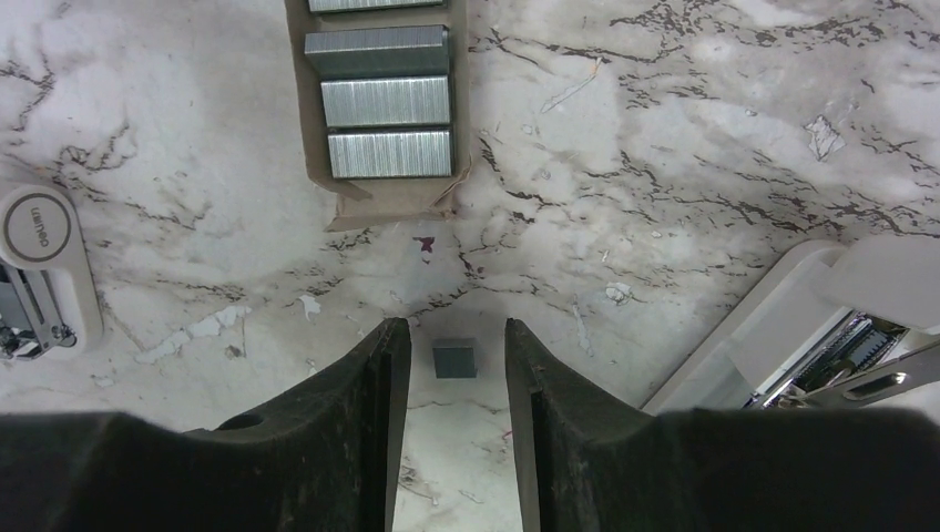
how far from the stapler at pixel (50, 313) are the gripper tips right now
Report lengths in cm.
13.6

